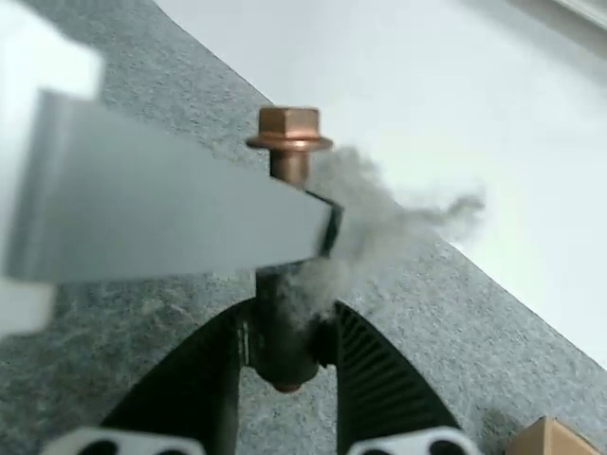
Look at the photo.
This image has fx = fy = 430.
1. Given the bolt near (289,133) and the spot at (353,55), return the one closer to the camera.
The bolt near (289,133)
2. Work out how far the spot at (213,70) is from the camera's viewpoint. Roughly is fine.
530 millimeters
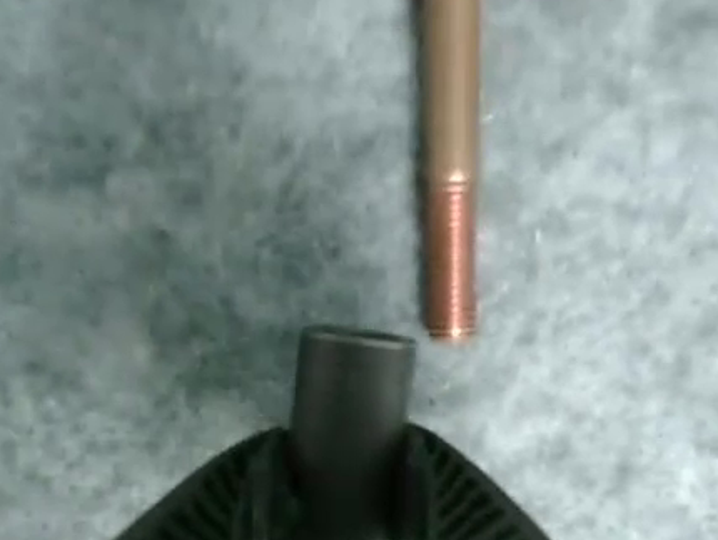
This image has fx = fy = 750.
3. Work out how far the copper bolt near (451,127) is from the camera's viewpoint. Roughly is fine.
130 millimeters
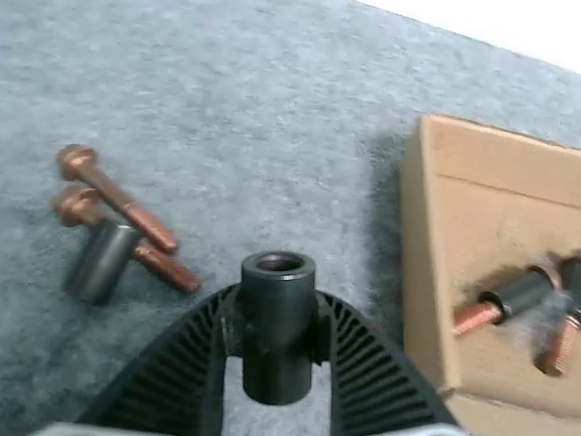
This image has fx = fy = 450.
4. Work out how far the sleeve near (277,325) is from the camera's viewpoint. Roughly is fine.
112 millimeters
